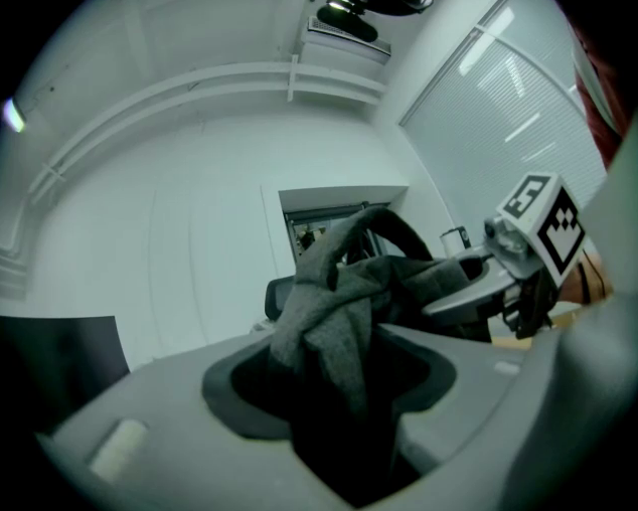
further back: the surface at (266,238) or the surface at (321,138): surface at (321,138)
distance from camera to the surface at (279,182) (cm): 88.4
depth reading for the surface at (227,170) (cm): 83.2
